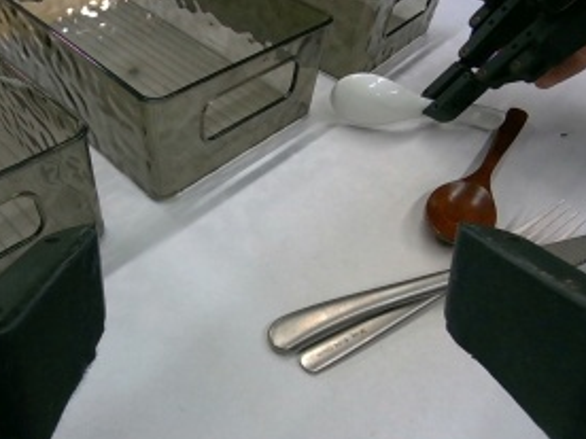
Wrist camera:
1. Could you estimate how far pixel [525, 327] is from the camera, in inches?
3.0
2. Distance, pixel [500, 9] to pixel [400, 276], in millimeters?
201
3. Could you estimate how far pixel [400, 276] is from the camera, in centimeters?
27.3
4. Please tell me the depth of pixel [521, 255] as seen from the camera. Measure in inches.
3.1
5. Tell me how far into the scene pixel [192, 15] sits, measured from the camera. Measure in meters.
0.395
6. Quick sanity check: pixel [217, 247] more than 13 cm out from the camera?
Yes
